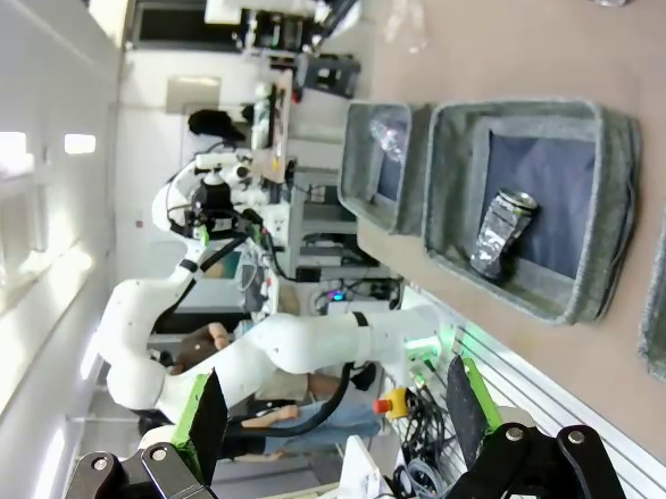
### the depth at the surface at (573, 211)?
I'd estimate 41.6 centimeters.

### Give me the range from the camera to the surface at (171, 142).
491.1 centimeters.

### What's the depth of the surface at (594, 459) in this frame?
Roughly 7.7 centimeters.

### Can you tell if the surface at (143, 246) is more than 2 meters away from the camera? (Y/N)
Y

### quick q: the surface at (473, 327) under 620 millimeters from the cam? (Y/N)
N

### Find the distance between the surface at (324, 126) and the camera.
It's 379.9 centimeters away.

